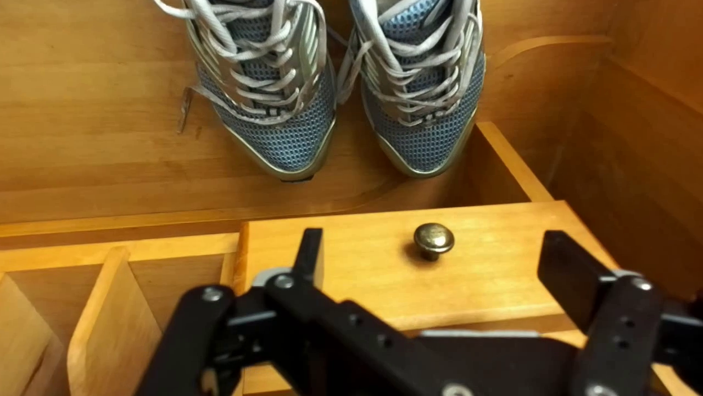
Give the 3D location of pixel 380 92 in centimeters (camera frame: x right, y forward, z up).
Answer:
(1.9, 28.9, 7.7)

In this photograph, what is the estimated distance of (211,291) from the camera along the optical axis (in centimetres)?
10.7

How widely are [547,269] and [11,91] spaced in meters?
0.41

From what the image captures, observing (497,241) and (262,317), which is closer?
(262,317)

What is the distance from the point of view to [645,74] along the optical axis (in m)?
0.32

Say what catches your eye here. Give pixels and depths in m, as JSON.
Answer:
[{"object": "drawer", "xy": [362, 263], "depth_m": 0.215}]

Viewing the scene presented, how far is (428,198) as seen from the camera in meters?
0.44

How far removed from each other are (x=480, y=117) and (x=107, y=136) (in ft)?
1.12

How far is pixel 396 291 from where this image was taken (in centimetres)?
20.2

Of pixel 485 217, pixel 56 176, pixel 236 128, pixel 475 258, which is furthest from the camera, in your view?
pixel 56 176

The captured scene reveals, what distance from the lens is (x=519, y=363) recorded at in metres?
0.09

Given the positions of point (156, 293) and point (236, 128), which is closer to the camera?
point (156, 293)

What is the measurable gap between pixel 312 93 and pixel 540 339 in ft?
0.75

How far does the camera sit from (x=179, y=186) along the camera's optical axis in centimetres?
40.5

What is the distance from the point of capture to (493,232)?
236 mm

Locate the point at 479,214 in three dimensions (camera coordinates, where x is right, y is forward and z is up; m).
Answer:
(0.076, 0.247, -0.009)

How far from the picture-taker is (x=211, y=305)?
102 mm

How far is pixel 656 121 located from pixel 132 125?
17.04 inches
